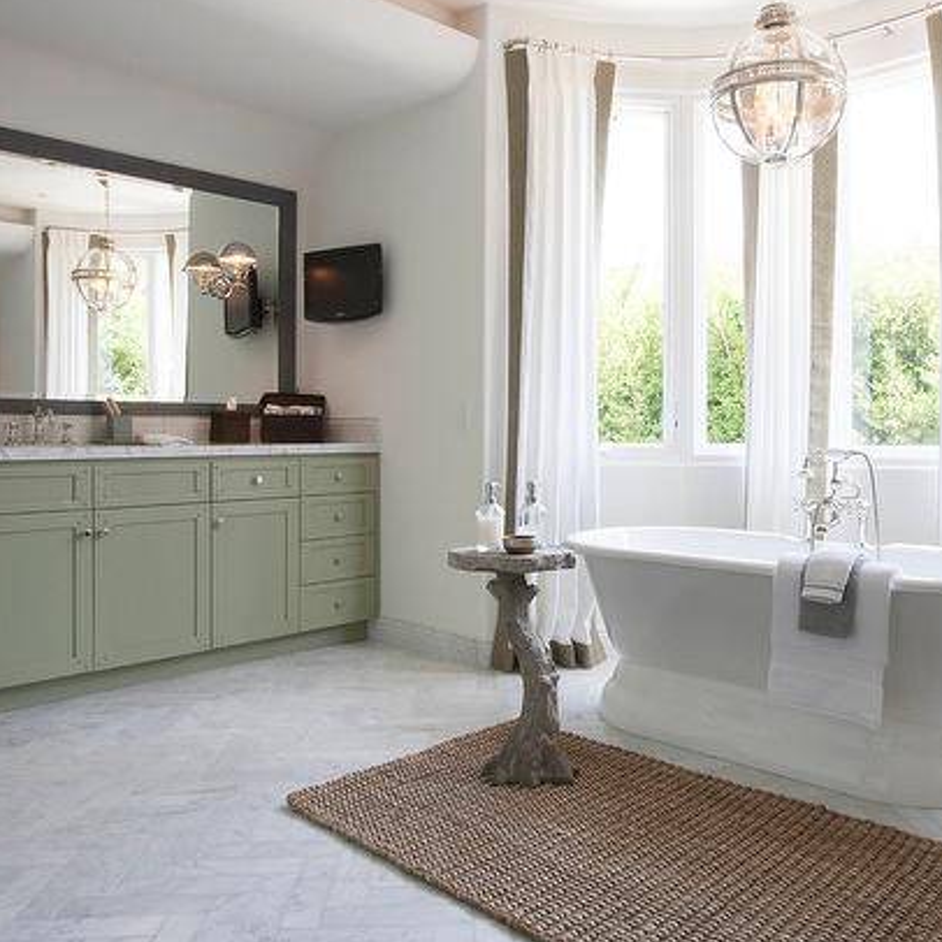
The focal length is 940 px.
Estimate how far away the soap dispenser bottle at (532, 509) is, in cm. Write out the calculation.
Edges: (539, 480), (530, 543)
True span ≈ 20.8 cm
Span in pixels = √((539 - 530)² + (543 - 480)²) = 64 px
Depth = focal length · true span / span in pixels = 940 · 20.8 / 64 = 305.5 cm
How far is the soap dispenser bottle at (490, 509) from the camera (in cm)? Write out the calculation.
Edges: (490, 479), (490, 548)
True span ≈ 22.1 cm
Span in pixels = 548 - 479 = 69 px
Depth = focal length · true span / span in pixels = 940 · 22.1 / 69 = 301.1 cm
